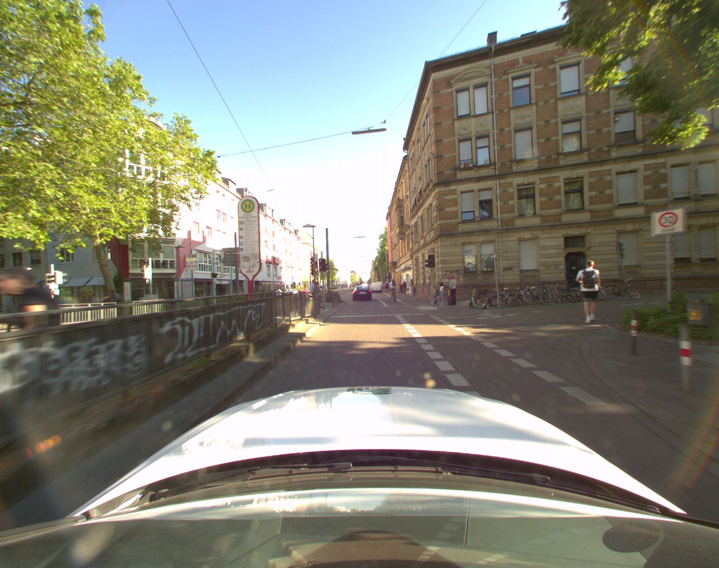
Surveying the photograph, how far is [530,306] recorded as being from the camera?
13.5m

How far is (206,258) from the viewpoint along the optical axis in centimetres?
3394

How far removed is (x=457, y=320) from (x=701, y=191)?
1833 centimetres

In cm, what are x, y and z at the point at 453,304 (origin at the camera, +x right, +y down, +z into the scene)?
(565, 118, 1630)

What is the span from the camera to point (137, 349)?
300 centimetres

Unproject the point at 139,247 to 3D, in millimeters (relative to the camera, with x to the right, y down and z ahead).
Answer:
(-19408, -3200, 24704)

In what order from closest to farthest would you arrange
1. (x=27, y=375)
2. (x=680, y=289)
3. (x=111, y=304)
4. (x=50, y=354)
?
(x=27, y=375), (x=50, y=354), (x=111, y=304), (x=680, y=289)

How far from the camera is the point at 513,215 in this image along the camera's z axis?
59.8 feet

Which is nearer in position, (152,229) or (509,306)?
(509,306)

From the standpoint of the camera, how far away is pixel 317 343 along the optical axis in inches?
278

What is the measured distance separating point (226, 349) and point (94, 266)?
104ft

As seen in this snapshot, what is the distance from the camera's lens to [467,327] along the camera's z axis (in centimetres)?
851

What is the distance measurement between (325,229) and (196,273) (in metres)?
17.7

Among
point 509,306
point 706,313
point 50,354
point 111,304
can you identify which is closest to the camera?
point 50,354

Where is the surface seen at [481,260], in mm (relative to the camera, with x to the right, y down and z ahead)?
(8692, -1653, 19199)

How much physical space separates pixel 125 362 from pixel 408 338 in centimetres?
573

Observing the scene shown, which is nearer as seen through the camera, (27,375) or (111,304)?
(27,375)

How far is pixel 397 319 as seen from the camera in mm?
10865

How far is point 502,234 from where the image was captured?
1849cm

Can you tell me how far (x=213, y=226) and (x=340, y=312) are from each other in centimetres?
2901

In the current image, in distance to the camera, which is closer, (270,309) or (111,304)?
(111,304)

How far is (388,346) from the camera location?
21.1 feet

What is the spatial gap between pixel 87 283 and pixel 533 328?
35094 mm
